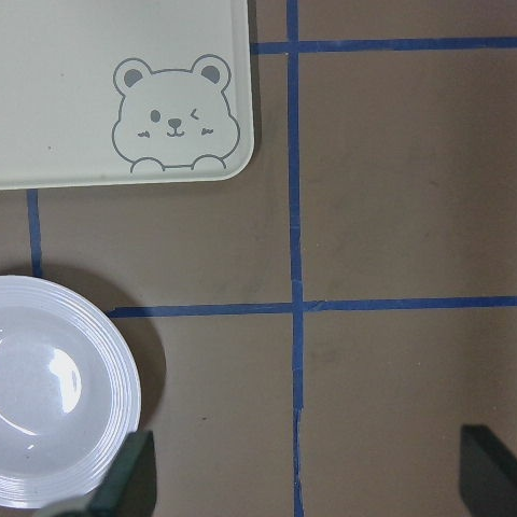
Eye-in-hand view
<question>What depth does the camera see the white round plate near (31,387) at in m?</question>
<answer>Roughly 0.477 m.</answer>
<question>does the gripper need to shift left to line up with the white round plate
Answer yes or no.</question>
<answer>Yes</answer>
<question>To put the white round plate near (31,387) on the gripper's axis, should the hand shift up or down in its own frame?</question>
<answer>Down.</answer>
